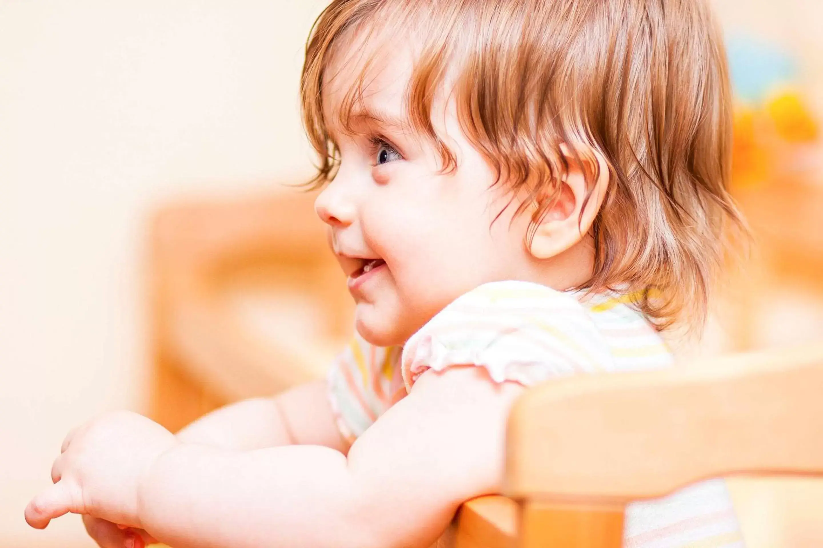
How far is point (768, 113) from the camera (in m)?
1.75
